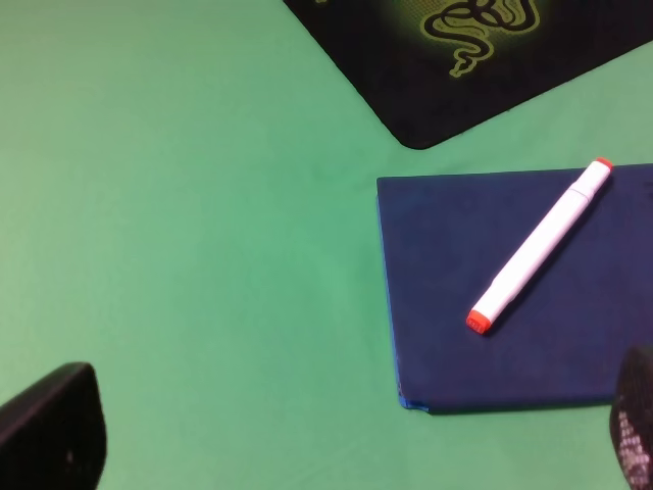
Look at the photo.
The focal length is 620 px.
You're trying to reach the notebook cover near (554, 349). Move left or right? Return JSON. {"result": "right"}
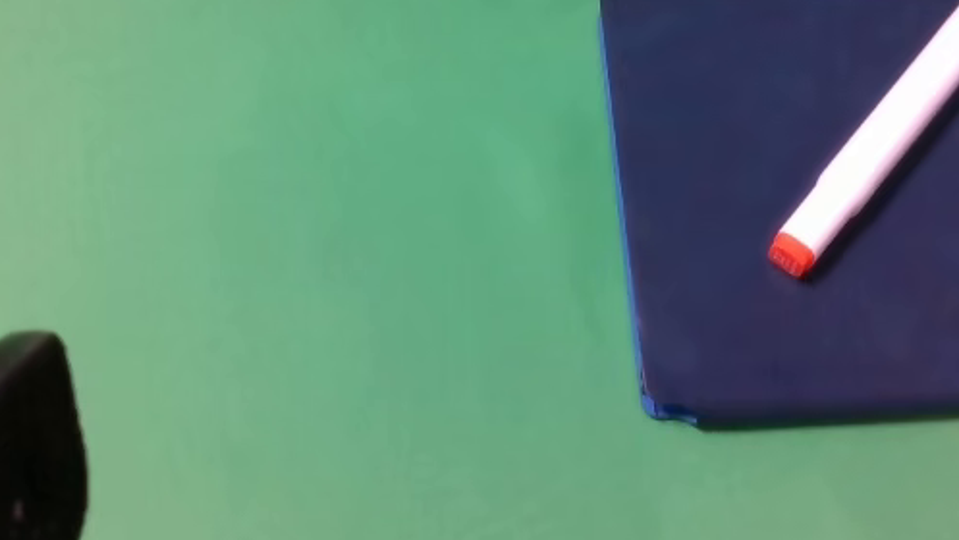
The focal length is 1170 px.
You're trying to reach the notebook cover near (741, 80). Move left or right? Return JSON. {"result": "right"}
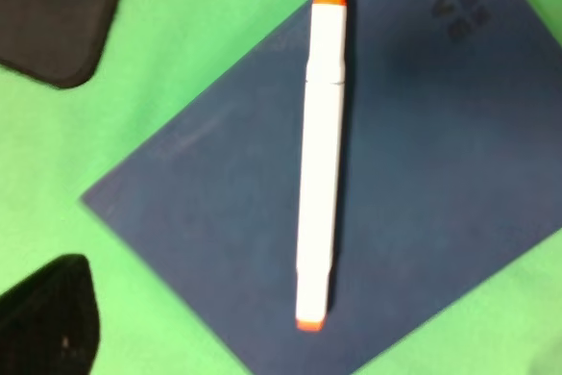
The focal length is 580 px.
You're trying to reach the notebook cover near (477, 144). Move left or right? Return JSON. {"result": "right"}
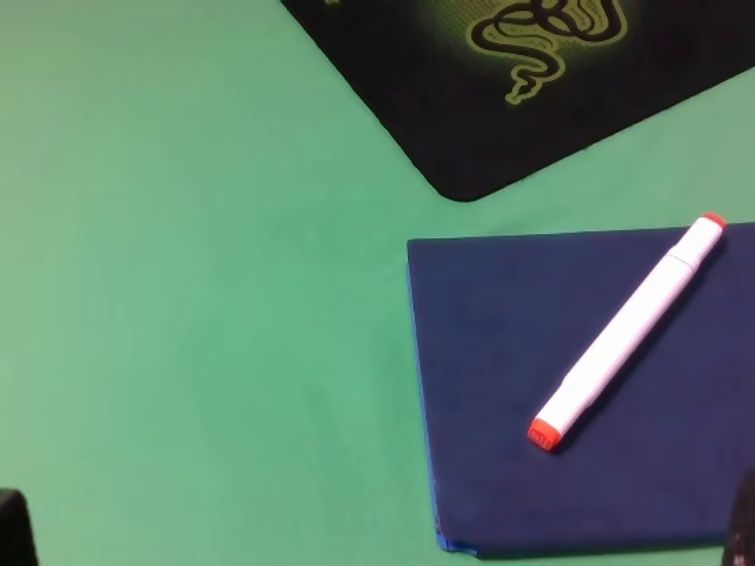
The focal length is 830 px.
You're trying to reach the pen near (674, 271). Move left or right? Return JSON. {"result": "right"}
